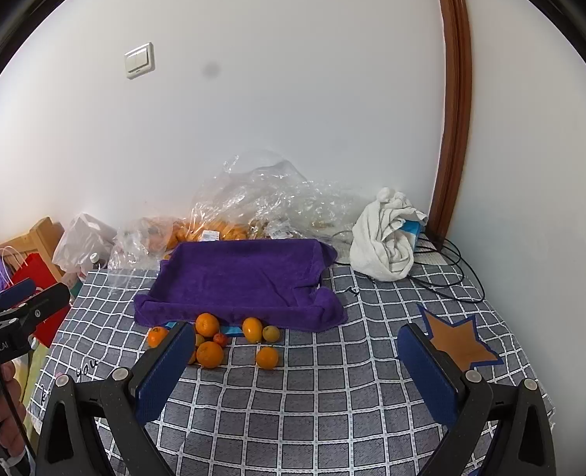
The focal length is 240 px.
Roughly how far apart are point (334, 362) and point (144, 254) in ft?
1.610

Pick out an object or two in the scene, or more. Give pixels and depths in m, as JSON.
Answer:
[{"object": "crumpled white cloth", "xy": [385, 239], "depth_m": 0.476}, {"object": "purple towel", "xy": [237, 278], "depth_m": 0.475}]

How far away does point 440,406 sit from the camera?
0.057m

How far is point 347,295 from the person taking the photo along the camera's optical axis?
0.424 m

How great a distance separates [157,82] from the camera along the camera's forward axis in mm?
451

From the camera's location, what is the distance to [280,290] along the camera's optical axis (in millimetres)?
442

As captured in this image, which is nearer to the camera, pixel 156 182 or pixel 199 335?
pixel 199 335

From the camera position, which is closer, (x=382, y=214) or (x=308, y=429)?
(x=308, y=429)

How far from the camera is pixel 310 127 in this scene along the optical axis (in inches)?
21.29

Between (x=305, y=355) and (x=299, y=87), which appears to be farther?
(x=299, y=87)

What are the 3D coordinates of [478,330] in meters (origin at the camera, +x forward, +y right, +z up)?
(0.316, 0.338, -0.161)

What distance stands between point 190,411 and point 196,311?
0.170 meters

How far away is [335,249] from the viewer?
0.553m

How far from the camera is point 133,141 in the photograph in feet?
1.750

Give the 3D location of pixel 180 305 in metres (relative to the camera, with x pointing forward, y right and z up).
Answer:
(0.369, -0.194, -0.114)

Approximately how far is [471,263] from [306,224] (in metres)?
0.458

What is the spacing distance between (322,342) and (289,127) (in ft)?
1.557

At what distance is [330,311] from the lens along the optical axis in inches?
14.21
